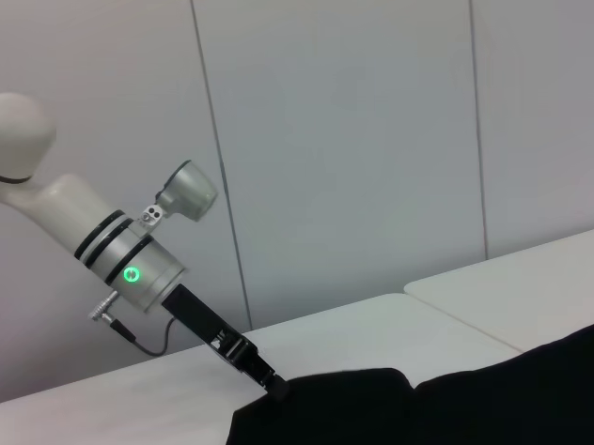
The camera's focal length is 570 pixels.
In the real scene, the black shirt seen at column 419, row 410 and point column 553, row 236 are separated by 0.58 m, point to point.
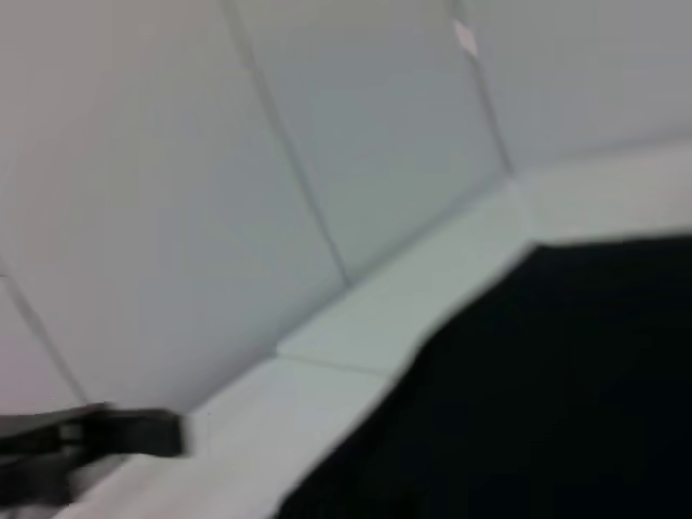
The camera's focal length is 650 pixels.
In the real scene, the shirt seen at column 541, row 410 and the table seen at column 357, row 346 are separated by 0.30 m, point to point.
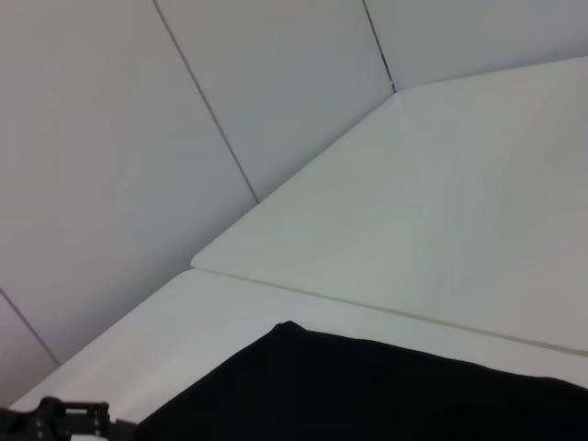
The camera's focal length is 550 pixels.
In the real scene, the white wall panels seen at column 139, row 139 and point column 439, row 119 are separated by 0.48 m, point to point.
